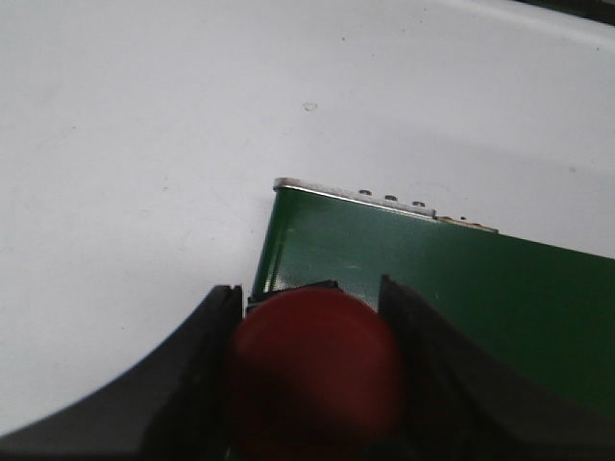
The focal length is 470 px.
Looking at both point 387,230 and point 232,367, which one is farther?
point 387,230

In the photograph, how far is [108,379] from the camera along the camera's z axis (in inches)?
10.77

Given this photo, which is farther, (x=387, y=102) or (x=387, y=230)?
(x=387, y=102)

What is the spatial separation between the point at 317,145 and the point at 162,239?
0.115 meters

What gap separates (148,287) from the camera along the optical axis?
285 millimetres

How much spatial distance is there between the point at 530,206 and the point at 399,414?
252mm

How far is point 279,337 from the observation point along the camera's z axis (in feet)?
0.327

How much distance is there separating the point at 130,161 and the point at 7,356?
133mm

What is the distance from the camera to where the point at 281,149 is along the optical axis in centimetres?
30.9

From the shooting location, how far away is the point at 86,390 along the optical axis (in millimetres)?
272

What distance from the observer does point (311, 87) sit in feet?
1.050

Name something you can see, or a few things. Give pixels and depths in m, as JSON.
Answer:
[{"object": "belt", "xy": [461, 289], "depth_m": 0.228}, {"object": "red button", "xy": [312, 369], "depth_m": 0.097}]

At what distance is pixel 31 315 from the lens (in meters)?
0.278

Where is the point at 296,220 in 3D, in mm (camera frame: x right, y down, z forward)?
(-6, 5, 229)

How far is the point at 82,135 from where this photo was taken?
303mm

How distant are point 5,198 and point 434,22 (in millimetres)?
306

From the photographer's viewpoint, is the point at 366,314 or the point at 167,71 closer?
the point at 366,314

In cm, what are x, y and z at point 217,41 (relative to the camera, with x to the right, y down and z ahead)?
(-6.2, -11.4, 32.3)
